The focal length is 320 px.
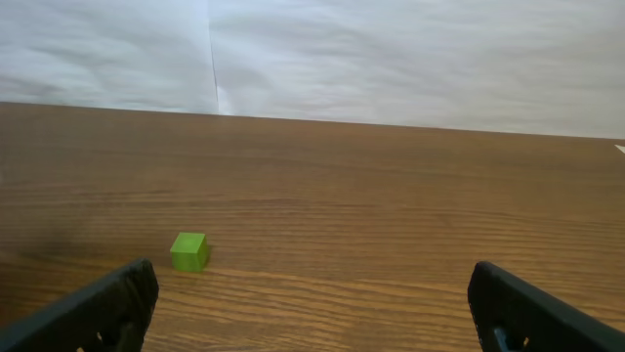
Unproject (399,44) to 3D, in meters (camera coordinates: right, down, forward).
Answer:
(0.157, -0.238, 0.562)

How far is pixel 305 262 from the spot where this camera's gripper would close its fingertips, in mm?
237

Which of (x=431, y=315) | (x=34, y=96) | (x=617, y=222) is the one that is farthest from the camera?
(x=34, y=96)

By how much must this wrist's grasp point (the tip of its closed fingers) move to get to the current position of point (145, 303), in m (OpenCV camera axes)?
(-0.048, 0.005, -0.007)

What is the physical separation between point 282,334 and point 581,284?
0.30m

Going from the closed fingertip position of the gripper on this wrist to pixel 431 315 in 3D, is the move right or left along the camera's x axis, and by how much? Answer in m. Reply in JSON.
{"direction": "right", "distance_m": 0.106}

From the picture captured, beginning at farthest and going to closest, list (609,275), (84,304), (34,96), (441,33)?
(34,96) > (441,33) > (609,275) > (84,304)

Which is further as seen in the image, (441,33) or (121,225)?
(441,33)

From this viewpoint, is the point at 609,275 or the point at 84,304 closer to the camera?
the point at 84,304

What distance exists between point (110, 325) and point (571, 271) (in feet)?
1.36

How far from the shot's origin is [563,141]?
611 millimetres

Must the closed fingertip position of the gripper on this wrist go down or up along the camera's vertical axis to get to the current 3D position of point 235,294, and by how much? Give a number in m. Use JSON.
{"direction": "down", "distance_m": 0.075}

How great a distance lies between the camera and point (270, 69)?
1.975ft

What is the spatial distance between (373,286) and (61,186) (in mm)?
425

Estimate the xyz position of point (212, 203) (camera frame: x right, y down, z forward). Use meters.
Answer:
(-0.126, 0.031, 0.409)

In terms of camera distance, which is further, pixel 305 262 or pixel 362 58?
pixel 362 58

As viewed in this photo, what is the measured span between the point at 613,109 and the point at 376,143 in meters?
0.46

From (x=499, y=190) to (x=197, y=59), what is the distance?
1.835ft

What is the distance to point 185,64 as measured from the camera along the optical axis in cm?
60.7

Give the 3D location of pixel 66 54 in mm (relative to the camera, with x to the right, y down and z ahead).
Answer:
(-469, -241, 610)

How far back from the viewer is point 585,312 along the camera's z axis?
28.9 cm

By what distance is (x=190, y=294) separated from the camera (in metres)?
0.29

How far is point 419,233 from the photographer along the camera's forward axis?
0.38 m

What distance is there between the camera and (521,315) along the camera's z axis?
75 millimetres

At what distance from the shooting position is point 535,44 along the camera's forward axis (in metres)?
0.55

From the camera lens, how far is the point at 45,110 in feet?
2.11

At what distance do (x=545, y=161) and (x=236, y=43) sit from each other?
0.57 meters
